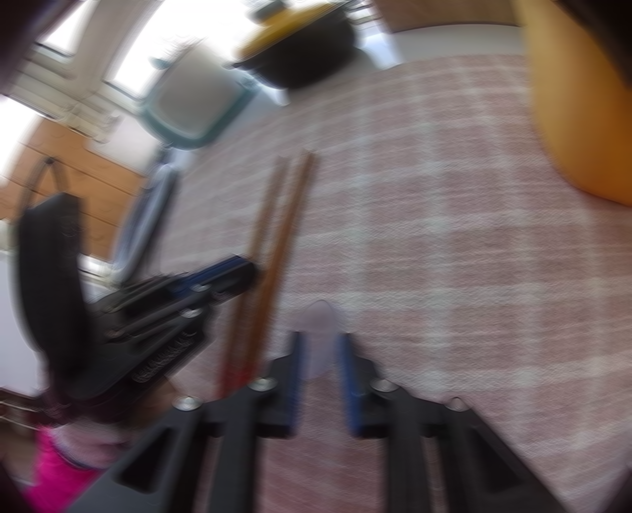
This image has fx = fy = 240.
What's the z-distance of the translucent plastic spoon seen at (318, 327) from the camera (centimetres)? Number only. 13.7
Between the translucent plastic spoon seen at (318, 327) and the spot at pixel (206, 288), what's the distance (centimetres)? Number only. 7.0
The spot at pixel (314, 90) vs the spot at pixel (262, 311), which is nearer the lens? spot at pixel (262, 311)
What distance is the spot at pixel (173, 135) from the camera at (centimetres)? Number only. 27.1
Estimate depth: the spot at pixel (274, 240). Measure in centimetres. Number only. 16.6
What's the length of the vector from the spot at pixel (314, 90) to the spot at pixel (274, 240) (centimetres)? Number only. 19.0
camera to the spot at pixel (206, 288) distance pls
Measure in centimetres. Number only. 13.3
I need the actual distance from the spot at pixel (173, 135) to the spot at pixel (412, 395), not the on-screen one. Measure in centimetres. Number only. 40.4
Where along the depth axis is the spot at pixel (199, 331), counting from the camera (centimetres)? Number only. 11.0
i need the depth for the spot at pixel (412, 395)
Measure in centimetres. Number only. 6.9
